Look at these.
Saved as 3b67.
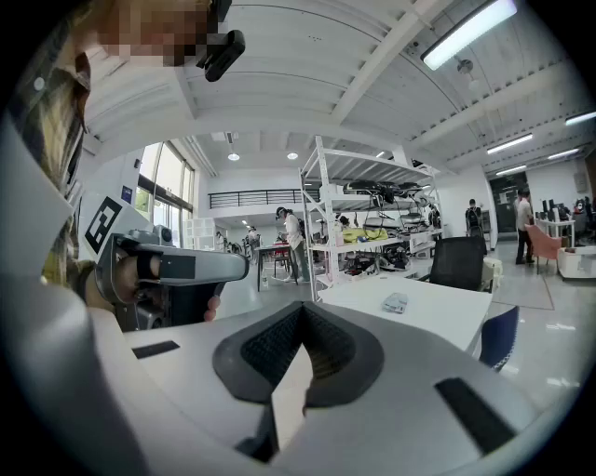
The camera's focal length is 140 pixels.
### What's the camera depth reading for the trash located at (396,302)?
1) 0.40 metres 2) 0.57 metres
2) 0.57 metres

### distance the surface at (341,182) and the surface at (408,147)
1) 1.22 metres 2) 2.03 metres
2) 2.03 metres

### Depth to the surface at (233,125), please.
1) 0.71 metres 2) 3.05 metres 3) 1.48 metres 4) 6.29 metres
3) 1.48 metres

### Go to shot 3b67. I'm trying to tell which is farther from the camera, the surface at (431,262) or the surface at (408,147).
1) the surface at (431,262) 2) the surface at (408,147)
2) the surface at (408,147)

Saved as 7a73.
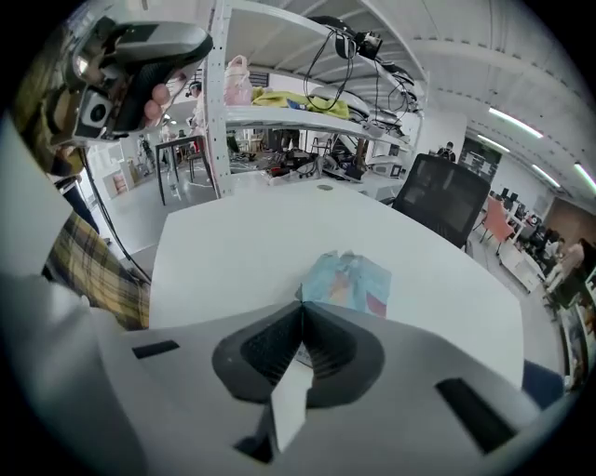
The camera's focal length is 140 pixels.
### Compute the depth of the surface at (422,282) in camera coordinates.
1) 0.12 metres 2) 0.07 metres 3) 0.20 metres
3) 0.20 metres

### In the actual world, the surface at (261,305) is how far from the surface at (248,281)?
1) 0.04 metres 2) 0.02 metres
1) 0.04 metres

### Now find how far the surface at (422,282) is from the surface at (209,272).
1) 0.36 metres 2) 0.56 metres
1) 0.36 metres

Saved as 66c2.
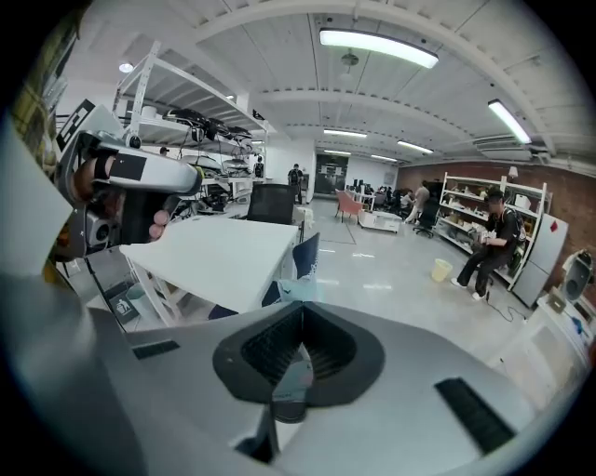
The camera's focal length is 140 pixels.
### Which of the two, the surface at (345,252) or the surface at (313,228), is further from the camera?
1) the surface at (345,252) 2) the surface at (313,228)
2) the surface at (313,228)

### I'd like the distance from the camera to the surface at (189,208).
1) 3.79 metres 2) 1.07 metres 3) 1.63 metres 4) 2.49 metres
2) 1.07 metres

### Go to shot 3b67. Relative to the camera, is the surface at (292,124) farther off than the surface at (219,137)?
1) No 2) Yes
1) No

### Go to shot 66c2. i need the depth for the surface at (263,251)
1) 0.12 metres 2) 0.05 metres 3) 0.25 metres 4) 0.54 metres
4) 0.54 metres

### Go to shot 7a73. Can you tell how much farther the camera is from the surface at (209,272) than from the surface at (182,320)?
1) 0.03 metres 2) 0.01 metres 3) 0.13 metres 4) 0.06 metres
4) 0.06 metres

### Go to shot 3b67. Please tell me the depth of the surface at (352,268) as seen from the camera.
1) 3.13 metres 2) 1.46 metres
2) 1.46 metres

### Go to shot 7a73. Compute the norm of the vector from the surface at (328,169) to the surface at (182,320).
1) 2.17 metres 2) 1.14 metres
2) 1.14 metres

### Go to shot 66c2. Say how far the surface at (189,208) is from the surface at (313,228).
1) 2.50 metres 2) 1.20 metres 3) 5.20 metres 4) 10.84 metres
1) 2.50 metres

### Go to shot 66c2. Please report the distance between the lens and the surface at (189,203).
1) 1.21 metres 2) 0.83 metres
1) 1.21 metres

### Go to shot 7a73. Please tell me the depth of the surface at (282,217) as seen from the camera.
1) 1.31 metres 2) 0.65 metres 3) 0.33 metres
3) 0.33 metres

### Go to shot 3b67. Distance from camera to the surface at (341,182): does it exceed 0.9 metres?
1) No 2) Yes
2) Yes

